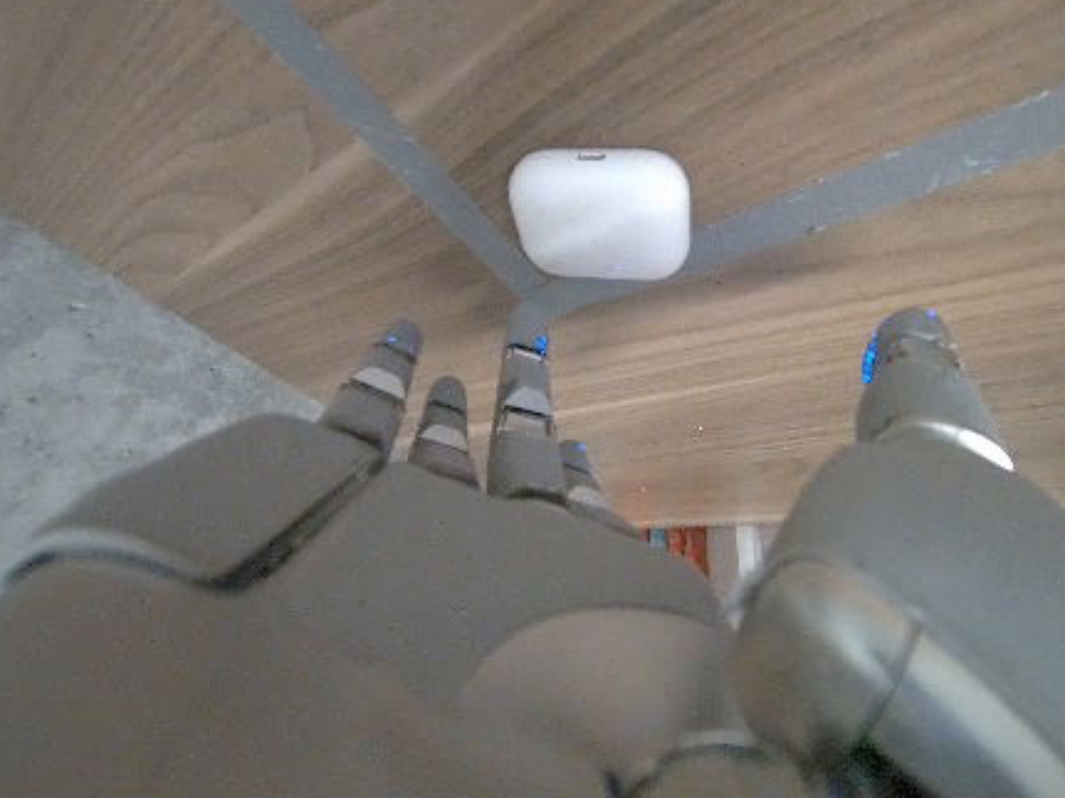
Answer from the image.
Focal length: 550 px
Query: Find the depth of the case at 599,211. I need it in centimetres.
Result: 17.3 centimetres
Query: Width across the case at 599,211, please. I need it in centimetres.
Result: 3.9 centimetres
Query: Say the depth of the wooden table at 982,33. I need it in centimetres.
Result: 13.1 centimetres
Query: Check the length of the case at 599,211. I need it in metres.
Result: 0.058 metres
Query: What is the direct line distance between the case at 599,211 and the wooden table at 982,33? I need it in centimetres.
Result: 10.4 centimetres
